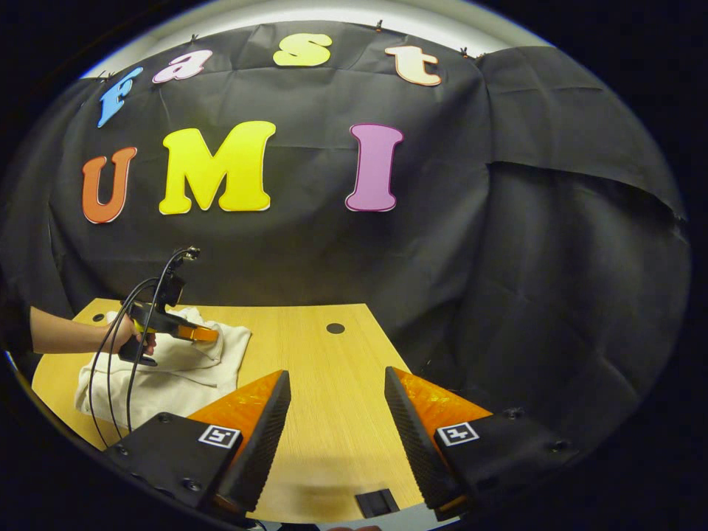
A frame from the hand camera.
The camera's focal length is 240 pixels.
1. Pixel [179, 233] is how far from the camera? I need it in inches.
About 22.2 inches.
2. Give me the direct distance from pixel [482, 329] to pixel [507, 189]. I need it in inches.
About 20.1 inches.
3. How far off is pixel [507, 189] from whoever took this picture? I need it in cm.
About 58.6 centimetres.
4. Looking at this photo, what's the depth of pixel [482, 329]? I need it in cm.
About 65.6 centimetres.
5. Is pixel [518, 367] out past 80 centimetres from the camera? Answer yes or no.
No.
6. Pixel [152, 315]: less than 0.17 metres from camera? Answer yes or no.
No.
